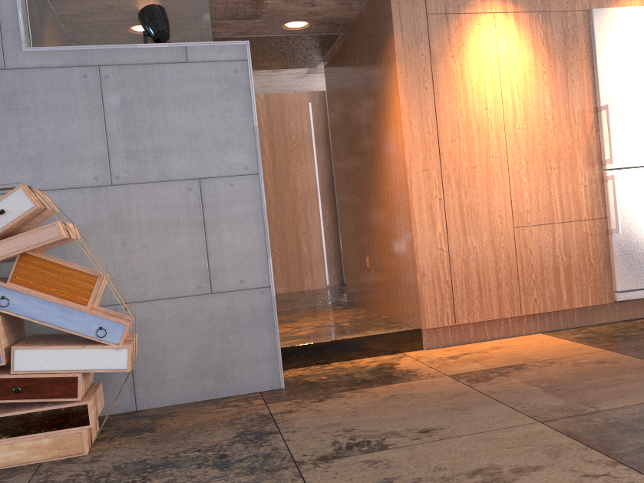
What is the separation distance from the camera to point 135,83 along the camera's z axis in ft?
13.3

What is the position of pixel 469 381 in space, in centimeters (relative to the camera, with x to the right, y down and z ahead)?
(85, 81, 387)

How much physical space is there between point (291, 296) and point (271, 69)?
2.81 meters

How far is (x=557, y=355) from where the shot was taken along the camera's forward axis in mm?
4303

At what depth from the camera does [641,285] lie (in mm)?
5199

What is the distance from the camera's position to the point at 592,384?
3517 mm

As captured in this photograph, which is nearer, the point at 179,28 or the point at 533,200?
the point at 179,28

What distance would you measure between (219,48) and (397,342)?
2364mm

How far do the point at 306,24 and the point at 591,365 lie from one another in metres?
3.65

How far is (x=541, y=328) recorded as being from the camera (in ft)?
16.9

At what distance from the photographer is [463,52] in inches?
196

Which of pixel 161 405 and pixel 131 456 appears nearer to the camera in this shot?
pixel 131 456

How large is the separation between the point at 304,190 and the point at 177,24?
5.11 metres

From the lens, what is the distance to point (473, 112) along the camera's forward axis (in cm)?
499

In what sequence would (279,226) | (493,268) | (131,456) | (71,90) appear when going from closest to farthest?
1. (131,456)
2. (71,90)
3. (493,268)
4. (279,226)

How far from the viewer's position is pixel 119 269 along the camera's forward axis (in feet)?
13.2

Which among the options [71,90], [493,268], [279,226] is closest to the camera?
[71,90]

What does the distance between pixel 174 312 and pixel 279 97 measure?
5.61 meters

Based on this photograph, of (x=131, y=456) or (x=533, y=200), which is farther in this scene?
(x=533, y=200)

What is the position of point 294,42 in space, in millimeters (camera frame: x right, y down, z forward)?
(-255, -1839, 6327)

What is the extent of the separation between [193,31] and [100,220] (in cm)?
129

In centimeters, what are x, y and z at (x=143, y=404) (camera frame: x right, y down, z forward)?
(-105, 96, 406)

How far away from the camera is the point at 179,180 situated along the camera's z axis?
4.11 metres
